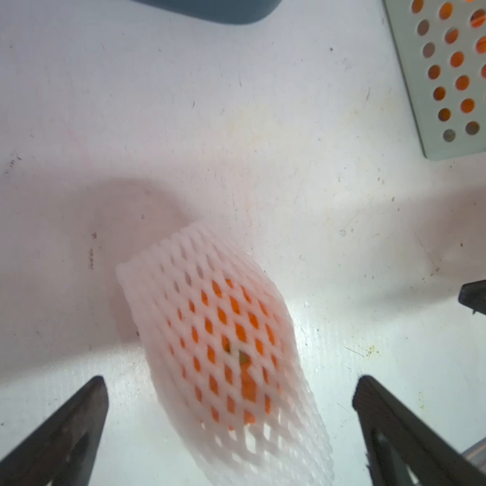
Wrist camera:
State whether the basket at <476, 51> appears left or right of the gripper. Right.
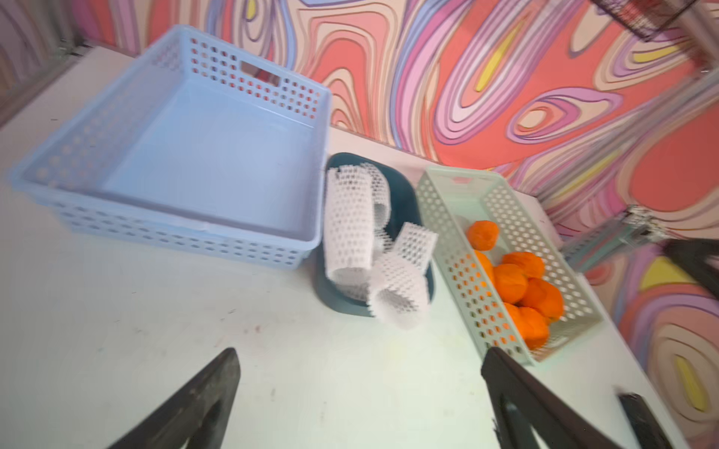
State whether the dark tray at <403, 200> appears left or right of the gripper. Right.
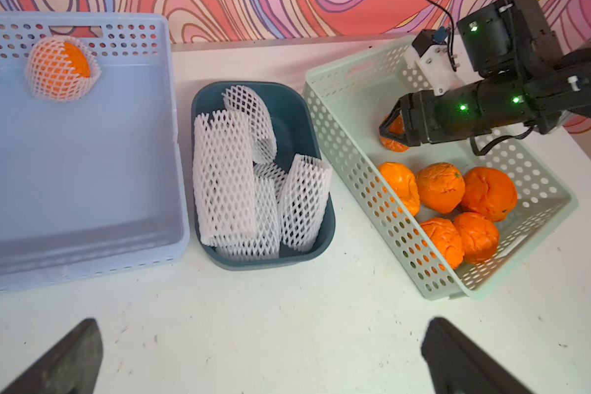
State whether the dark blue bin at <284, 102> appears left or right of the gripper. Right.
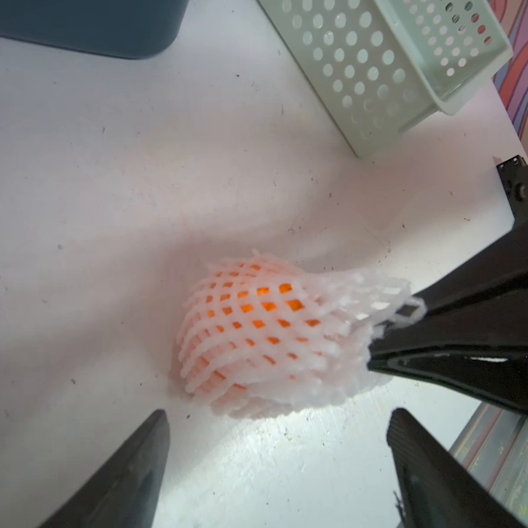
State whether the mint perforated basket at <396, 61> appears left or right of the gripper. Right.
